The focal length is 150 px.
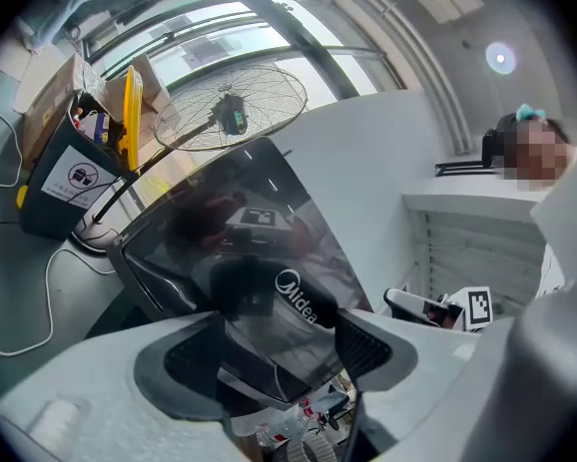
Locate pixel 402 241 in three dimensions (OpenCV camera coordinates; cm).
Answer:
(146.9, 13.1, 166.7)

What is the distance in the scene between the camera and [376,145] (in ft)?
4.367

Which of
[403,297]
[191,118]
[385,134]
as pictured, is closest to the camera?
[403,297]

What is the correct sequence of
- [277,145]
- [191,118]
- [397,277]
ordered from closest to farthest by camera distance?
[191,118], [277,145], [397,277]

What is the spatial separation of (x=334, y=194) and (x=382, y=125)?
1.102 m

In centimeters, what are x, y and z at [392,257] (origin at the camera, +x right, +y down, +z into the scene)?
(129.3, 32.5, 163.5)

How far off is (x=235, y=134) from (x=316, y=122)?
0.720 metres

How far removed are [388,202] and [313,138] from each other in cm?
106.1

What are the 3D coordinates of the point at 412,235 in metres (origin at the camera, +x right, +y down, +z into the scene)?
(1.717, 0.055, 1.741)

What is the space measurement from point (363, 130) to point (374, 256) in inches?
52.31

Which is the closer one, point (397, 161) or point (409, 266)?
point (397, 161)

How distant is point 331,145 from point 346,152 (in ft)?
0.538

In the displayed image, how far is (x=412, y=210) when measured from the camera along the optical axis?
1571 mm

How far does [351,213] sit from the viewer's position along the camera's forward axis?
4.322 feet

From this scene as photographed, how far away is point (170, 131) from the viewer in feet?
1.966

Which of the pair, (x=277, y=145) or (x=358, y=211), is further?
(x=358, y=211)

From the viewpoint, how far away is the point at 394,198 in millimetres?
1506

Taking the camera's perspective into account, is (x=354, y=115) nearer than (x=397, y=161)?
Yes

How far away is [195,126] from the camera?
643mm

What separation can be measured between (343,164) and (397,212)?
938mm

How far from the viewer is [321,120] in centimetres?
110.9

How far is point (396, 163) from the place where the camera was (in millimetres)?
1461

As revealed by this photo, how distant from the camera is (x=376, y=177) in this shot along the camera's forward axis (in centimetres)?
137.5
